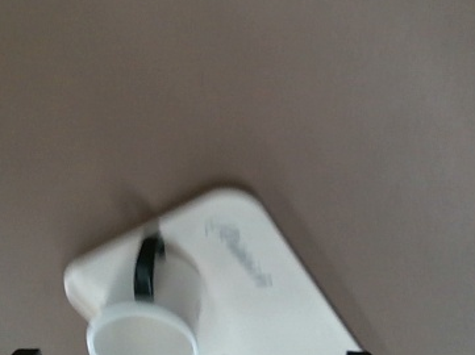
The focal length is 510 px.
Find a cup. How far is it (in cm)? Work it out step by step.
Position in the image: (140, 338)
Edge pixels: (114, 294), (198, 348)
Apparent size = √((198 − 114)² + (348 − 294)²) = 100 px
True size ≈ 8.4 cm
Distance = focal length × true size / apparent size = 510 × 8.4 / 100 = 42.8 cm
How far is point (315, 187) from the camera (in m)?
0.44
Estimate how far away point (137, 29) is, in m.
0.38
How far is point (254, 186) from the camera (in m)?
0.44
